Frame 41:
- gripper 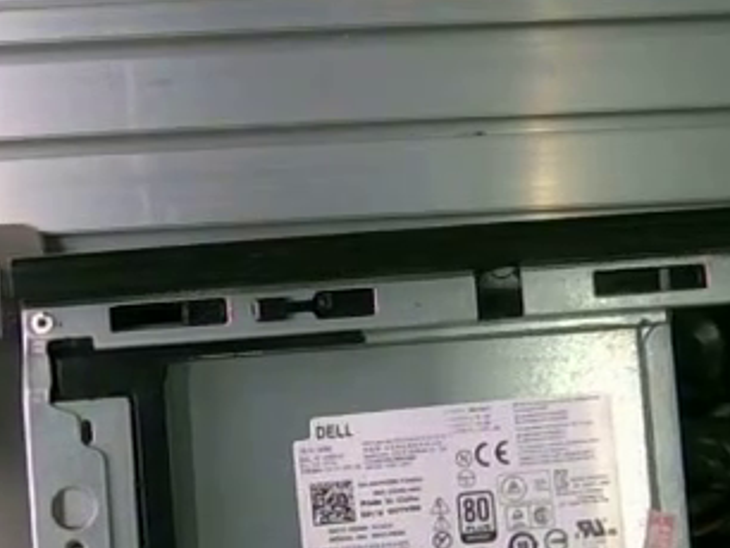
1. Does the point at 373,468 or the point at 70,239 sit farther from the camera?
Looks like the point at 70,239.
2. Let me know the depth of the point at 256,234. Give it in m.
Looks like 0.384 m.
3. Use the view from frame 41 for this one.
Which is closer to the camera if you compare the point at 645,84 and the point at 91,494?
It looks like the point at 91,494 is nearer.
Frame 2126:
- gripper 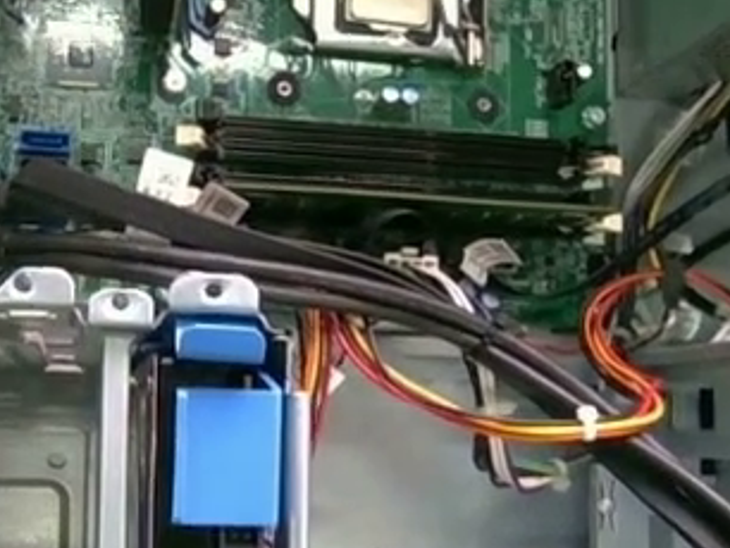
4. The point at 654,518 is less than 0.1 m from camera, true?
no
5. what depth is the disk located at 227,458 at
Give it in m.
Depth: 0.176 m.
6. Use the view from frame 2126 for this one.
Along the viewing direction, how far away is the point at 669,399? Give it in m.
0.329 m, roughly.
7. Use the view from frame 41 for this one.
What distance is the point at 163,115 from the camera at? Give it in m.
Approximately 0.385 m.
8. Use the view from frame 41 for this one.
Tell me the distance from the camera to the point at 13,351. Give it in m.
Close to 0.356 m.
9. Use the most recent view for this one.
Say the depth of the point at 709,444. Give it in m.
It's 0.305 m away.
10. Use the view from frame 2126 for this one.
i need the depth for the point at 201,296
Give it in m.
I'd estimate 0.177 m.
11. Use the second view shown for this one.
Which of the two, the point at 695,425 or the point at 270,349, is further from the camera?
The point at 695,425 is farther.
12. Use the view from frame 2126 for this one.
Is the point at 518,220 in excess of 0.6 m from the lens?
no
